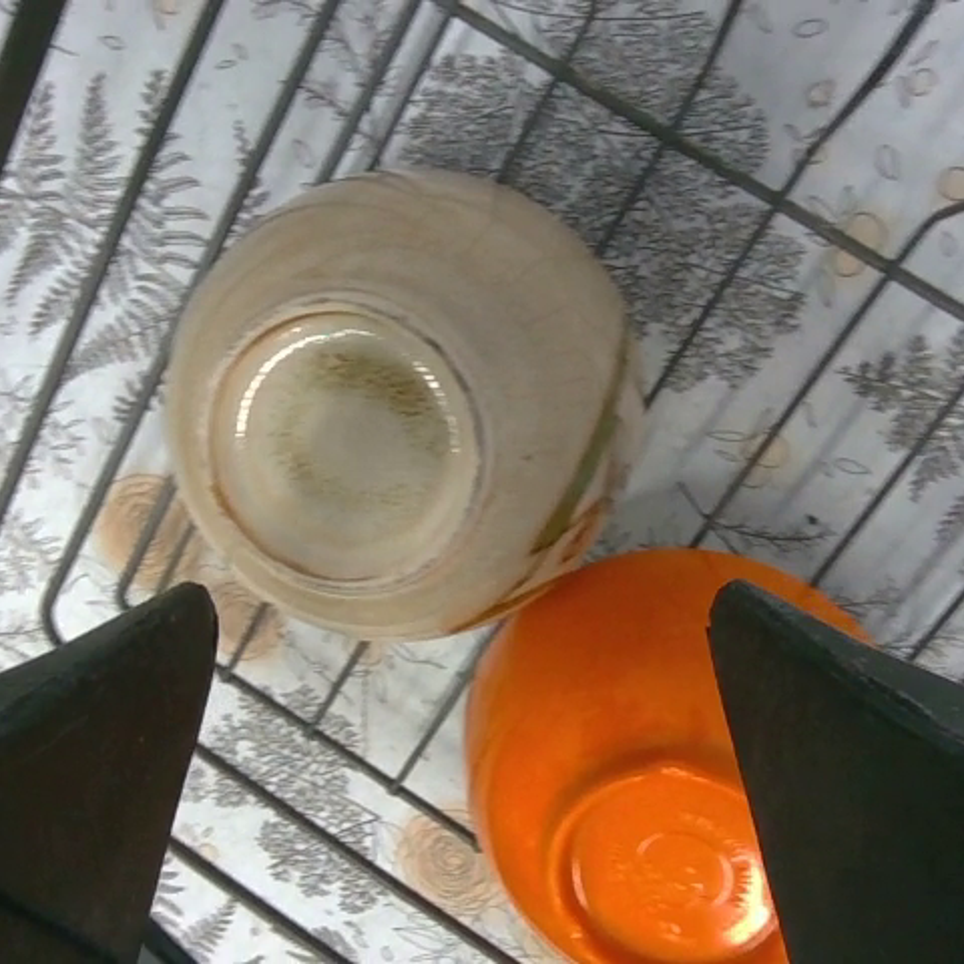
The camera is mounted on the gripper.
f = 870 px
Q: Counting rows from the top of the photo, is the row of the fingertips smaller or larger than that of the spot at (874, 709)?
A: smaller
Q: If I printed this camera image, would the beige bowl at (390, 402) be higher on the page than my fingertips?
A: yes
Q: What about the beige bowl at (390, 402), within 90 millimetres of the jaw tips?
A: yes
